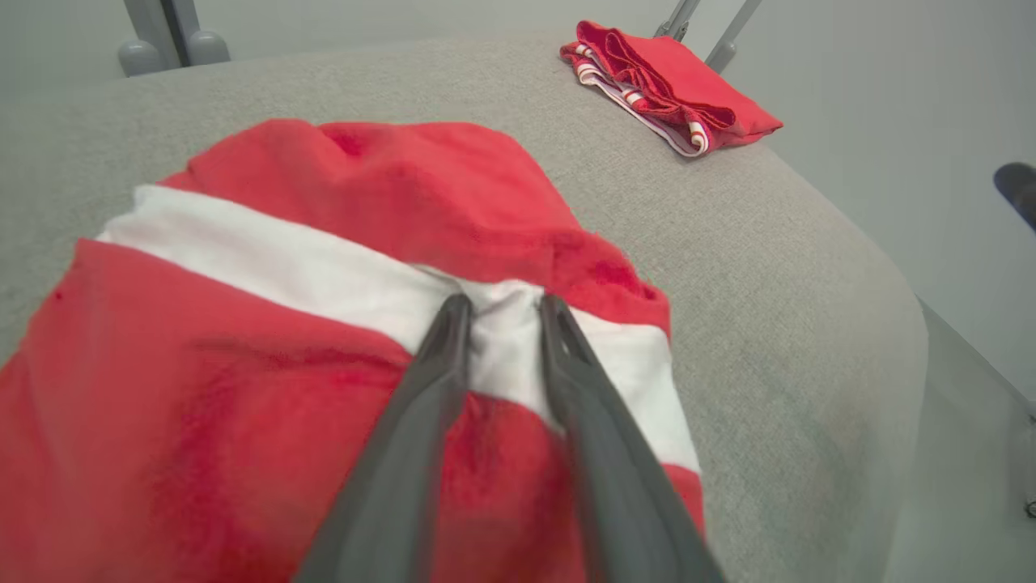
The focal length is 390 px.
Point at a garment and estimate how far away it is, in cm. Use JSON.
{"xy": [649, 74], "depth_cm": 32.9}
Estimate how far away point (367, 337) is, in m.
0.09
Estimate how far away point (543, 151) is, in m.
0.26
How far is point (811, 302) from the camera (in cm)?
27.0
